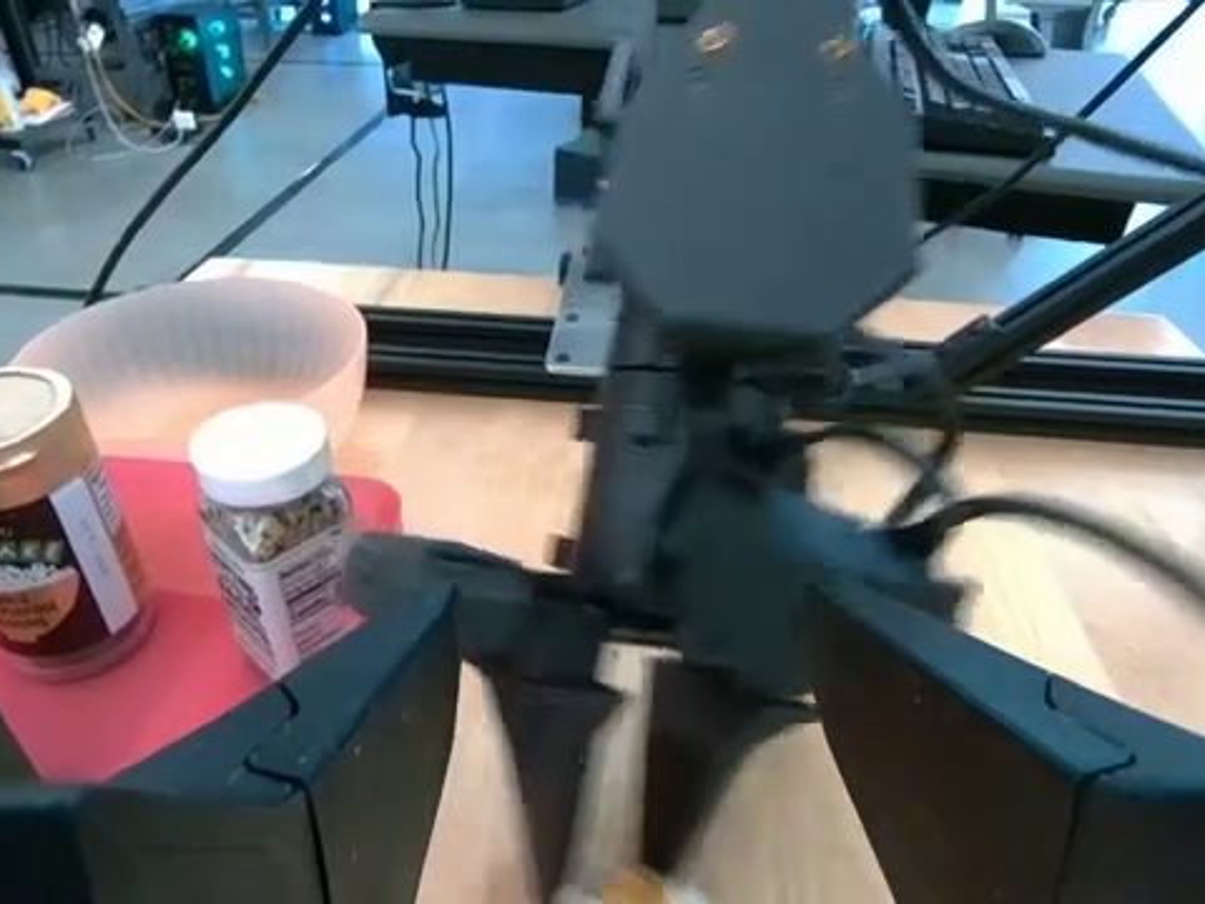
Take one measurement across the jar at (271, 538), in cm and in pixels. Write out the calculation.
Actual size ≈ 4.9 cm
Edge pixels: (211, 555), (351, 516)
Apparent size = √((351 - 211)² + (555 - 516)²) = 145 px
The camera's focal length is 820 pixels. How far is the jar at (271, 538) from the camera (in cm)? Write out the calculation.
Depth = focal length × actual size / apparent size = 820 × 4.9 / 145 = 27.7 cm
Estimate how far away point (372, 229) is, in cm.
296.0
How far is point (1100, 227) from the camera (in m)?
0.667
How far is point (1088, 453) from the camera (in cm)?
45.1
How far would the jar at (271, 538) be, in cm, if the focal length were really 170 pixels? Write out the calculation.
Depth = focal length × actual size / apparent size = 170 × 4.9 / 145 = 5.7 cm
